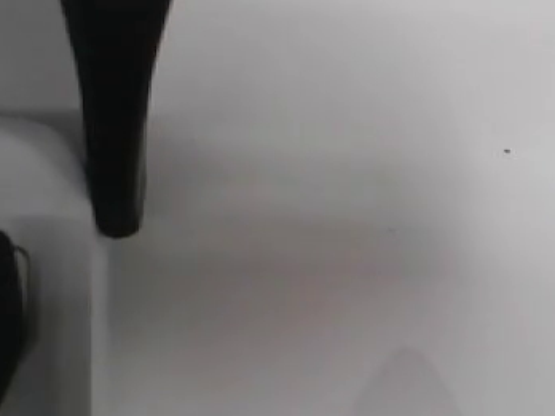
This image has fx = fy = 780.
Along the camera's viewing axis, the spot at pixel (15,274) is 12.7 cm out.
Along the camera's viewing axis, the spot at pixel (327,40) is 18.3 cm out.
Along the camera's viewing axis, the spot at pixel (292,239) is 17.2 cm out.
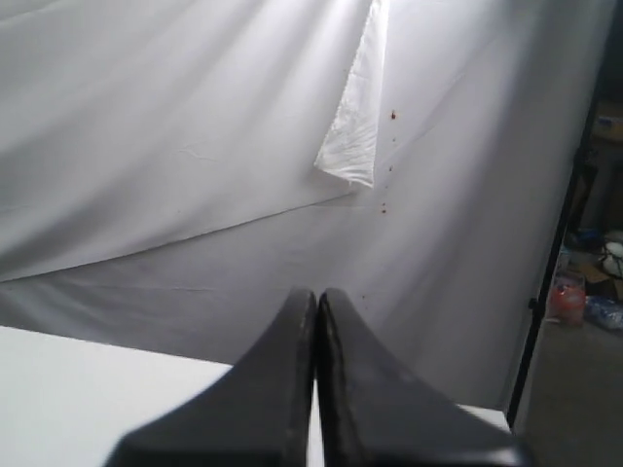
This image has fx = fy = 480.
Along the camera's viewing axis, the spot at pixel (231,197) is 123.7 cm out.
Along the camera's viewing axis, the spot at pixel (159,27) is 109.9 cm out.
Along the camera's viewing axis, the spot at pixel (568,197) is 119.7 cm out.
